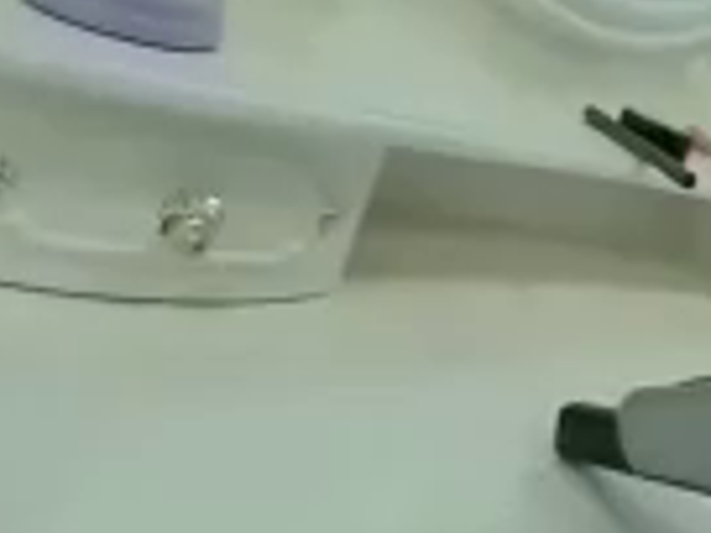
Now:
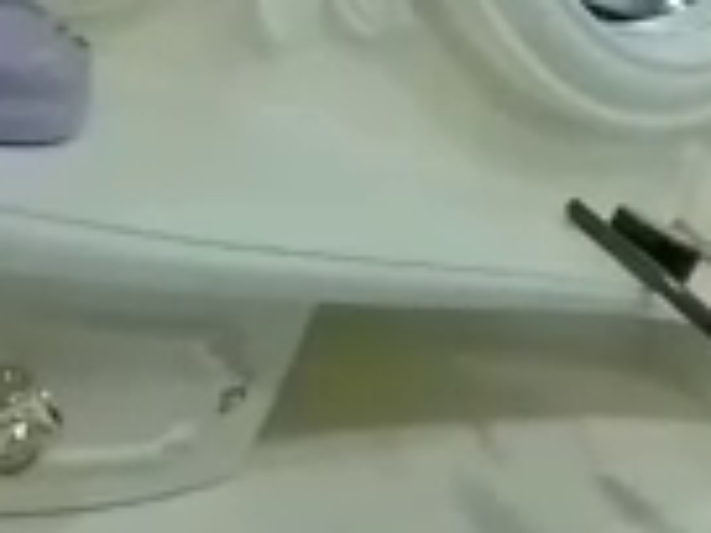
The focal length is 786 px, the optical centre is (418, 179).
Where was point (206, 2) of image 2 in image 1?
out of view
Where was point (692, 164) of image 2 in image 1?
[700, 77]
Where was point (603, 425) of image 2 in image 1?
[621, 297]
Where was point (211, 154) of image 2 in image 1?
[304, 65]
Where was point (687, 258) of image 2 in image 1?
[691, 152]
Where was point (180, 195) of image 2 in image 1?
[289, 81]
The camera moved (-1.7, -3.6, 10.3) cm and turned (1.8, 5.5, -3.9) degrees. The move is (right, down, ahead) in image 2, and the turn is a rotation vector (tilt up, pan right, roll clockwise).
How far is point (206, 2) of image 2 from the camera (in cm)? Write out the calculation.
Match in image 1: out of view, so can't triangulate
Depth by eye ≈ 27.7 cm
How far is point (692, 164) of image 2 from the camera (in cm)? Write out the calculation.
Match in image 1: (700, 77)
Lens distortion: too large to triangulate
Depth by eye ≈ 51.3 cm
